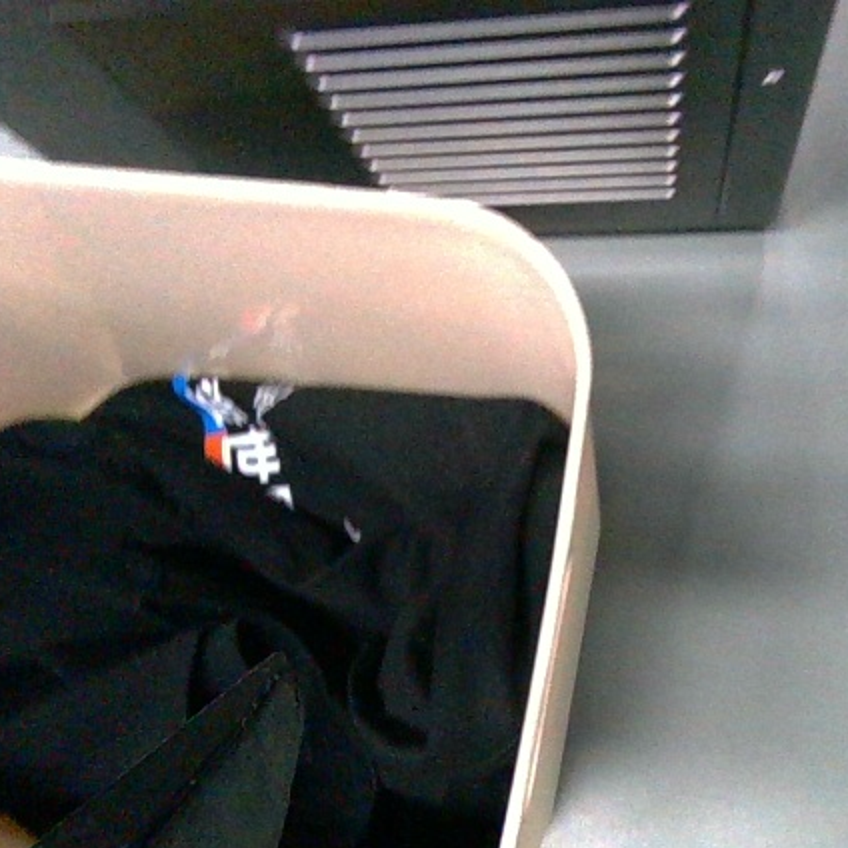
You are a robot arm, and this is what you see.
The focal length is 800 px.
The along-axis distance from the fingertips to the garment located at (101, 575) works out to 0.234 meters.
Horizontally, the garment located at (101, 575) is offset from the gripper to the left.
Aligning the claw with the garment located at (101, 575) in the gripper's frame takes 0.221 meters left and 0.158 meters down.
